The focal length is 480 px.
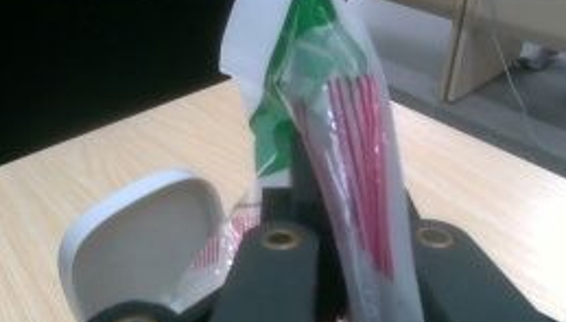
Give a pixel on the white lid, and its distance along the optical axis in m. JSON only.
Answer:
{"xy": [138, 248], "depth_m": 0.206}

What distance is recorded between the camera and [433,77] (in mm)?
1983

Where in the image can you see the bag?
(335, 117)

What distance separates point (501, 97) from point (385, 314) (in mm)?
1994

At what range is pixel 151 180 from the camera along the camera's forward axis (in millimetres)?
200

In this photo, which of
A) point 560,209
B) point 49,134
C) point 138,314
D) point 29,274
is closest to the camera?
point 138,314

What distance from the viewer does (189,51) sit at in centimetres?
89.2

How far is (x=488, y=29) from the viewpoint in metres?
1.605

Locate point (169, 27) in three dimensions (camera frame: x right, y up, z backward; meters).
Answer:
(-0.205, 0.242, -0.846)

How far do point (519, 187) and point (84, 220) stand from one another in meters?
0.431

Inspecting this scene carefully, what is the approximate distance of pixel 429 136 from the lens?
554mm

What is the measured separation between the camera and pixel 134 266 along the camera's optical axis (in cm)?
20.9

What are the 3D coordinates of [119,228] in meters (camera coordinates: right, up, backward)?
(-0.065, -0.027, -0.192)

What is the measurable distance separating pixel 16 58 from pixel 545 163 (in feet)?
4.910

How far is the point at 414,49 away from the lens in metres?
2.215

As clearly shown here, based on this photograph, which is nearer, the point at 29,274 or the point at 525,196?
the point at 29,274

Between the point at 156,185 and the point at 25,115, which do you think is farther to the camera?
the point at 25,115

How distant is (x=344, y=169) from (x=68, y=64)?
0.786 metres

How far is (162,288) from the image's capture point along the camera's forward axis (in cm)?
23.0
